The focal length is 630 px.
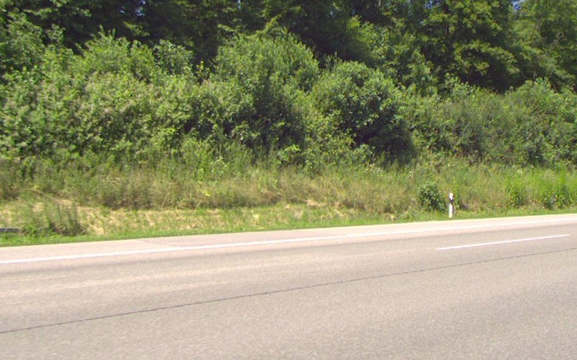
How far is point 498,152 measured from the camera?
3754 centimetres

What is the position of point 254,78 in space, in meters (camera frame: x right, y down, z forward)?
(-1.38, -4.01, 25.77)

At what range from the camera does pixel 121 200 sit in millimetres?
20110

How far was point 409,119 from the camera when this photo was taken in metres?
32.1

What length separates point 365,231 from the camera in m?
18.8

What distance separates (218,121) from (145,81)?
145 inches

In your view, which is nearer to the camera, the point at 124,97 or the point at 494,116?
the point at 124,97

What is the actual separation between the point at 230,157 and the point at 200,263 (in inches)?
518

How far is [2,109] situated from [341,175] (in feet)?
45.1

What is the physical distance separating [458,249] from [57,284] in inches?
330

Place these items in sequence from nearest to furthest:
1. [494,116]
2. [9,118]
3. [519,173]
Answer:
[9,118] < [519,173] < [494,116]

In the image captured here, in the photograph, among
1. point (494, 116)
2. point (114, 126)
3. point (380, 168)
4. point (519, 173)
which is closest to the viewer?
point (114, 126)

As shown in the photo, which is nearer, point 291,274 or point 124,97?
point 291,274

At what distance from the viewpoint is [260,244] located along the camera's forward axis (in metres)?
14.9

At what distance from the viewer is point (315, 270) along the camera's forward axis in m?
10.5

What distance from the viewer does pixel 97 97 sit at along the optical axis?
2246 centimetres

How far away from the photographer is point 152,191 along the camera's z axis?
68.9 feet

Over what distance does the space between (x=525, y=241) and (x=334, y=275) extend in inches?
300

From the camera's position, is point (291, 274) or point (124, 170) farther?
point (124, 170)

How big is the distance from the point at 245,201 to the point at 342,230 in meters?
4.89

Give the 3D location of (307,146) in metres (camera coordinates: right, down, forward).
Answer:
(0.86, -1.46, 28.01)

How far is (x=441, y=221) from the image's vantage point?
24156mm

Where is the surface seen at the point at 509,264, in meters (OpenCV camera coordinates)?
(3.93, 1.44, 11.20)
